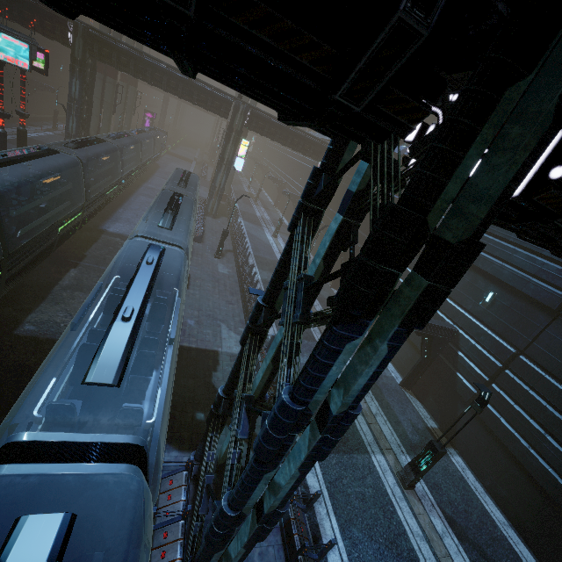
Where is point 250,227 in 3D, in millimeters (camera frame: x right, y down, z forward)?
(-3777, -6623, 35031)

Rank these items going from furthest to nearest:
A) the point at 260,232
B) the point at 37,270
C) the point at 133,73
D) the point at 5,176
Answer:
the point at 260,232 → the point at 133,73 → the point at 37,270 → the point at 5,176

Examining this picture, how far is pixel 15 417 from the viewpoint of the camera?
9.34 metres

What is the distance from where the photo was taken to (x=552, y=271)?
12.6 m

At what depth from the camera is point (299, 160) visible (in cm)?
4791

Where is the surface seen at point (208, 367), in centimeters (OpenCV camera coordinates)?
(-335, 399, 1298)

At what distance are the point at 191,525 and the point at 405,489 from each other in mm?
8730

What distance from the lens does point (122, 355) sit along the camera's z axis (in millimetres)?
5508

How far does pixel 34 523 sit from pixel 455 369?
58.2 feet

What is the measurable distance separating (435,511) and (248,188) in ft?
189

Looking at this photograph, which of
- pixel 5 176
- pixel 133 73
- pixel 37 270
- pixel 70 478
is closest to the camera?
pixel 70 478

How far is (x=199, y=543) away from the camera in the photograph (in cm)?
690

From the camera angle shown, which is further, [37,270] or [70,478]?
[37,270]

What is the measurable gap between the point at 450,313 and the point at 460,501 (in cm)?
905

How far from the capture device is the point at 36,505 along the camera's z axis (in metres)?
4.12

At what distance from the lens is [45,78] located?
42.7m

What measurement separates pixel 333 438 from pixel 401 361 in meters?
16.5

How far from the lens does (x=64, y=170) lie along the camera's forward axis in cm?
1591

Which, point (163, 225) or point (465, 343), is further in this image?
point (465, 343)

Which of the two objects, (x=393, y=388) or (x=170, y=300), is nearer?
(x=170, y=300)

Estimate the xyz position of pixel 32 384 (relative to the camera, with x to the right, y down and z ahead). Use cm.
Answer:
(-925, 383, 1044)

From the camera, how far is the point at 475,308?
15.5 m

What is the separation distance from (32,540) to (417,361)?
17816mm
